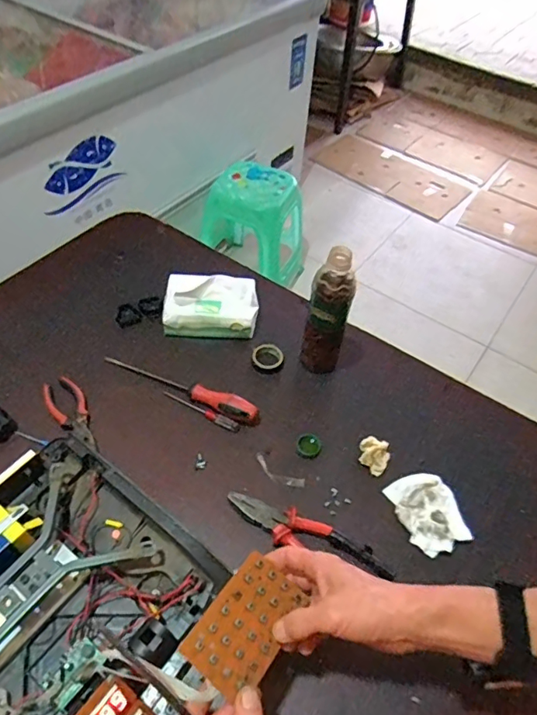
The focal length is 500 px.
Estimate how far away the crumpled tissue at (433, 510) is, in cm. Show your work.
Endpoints: (407, 476), (450, 553)
Physical size ≈ 11.3 cm
Size in the image = sqrt((450 - 407)^2 + (553 - 476)^2) = 88 px
Depth = focal length * physical size / size in the image = 500 * 11.3 / 88 = 64.2 cm
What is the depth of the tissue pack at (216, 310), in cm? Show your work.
Endpoints: (163, 305), (259, 308)
Physical size ≈ 15.3 cm
Size in the image = sqrt((259 - 163)^2 + (308 - 305)^2) = 96 px
Depth = focal length * physical size / size in the image = 500 * 15.3 / 96 = 79.7 cm
